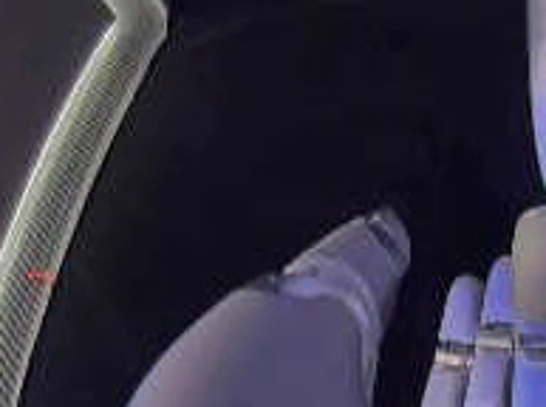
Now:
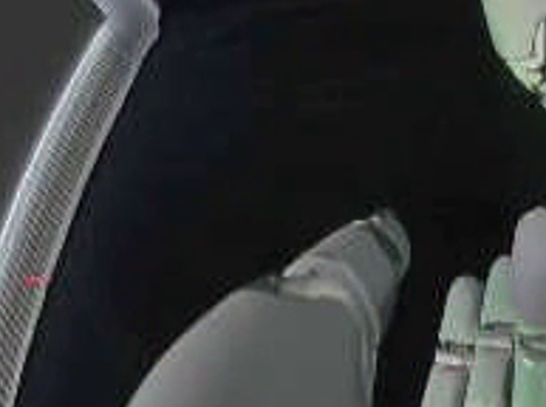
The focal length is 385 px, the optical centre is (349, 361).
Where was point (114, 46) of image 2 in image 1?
[123, 46]
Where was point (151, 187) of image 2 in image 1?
[157, 187]
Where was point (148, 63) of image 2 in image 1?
[156, 64]
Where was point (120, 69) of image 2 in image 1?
[128, 68]
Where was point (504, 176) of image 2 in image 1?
[507, 182]
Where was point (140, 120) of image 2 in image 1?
[146, 120]
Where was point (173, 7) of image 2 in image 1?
[182, 8]
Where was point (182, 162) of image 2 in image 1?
[189, 163]
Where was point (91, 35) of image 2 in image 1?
[100, 34]
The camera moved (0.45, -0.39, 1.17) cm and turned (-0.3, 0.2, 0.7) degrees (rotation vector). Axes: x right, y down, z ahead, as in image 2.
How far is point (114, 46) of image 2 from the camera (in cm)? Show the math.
In image 1: (123, 46)
Lens distortion: too large to triangulate
Depth ≈ 111.8 cm
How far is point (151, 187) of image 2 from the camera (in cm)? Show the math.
In image 1: (157, 187)
Lens distortion: too large to triangulate
Depth ≈ 95.8 cm
